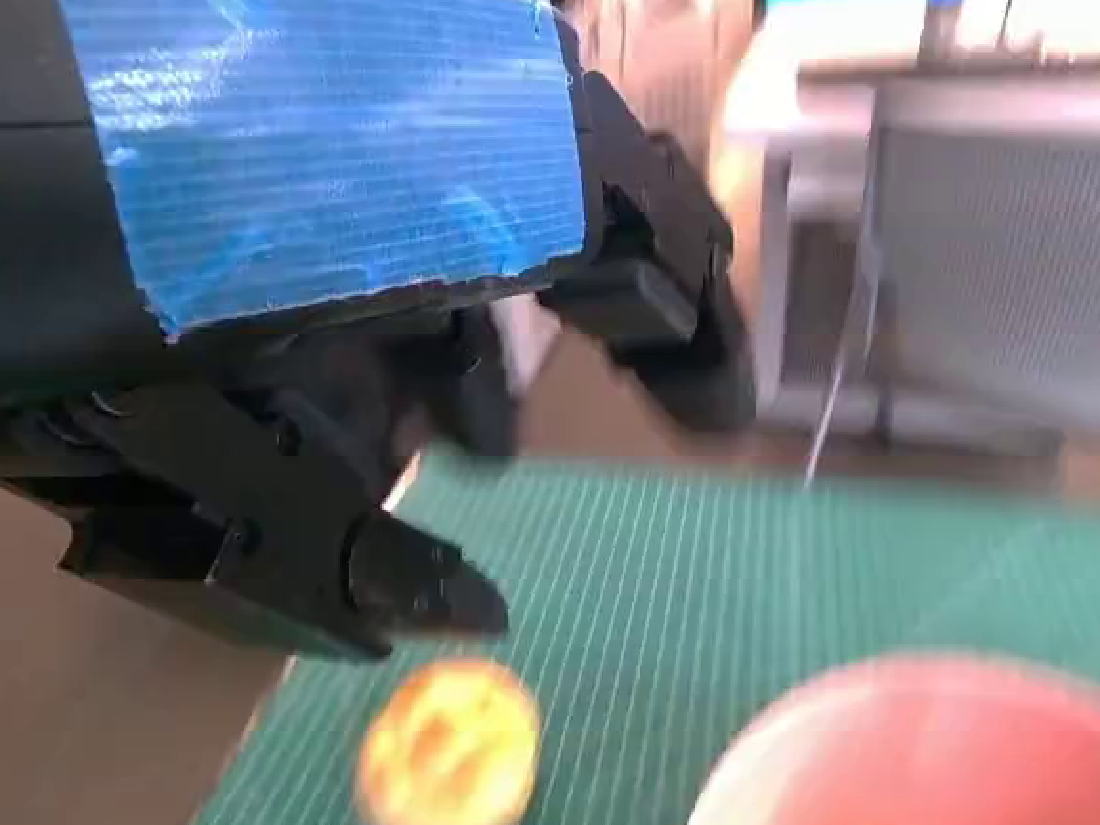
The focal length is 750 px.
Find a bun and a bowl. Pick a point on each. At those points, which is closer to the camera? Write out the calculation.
Bun: at (449, 757), depth ≈ 30.5 cm
Bowl: at (953, 740), depth ≈ 26.7 cm
Compare the depths: 26.7 < 30.5
Closer: bowl
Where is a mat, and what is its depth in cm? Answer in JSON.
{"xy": [724, 568], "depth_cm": 43.6}
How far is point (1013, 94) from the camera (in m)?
0.908
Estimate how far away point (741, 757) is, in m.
0.240
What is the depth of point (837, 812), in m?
0.278
